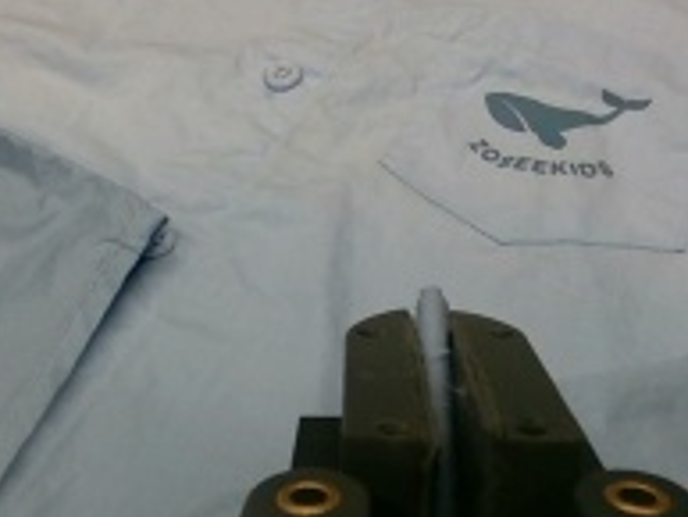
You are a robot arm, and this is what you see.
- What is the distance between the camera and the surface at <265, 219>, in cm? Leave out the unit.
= 21.5
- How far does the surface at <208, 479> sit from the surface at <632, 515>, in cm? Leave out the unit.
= 11.5
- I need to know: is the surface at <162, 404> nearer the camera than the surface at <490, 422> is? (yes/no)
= No.
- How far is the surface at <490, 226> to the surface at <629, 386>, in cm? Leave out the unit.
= 5.8
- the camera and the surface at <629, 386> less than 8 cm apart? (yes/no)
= No.
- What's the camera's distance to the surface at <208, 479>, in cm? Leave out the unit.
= 16.4
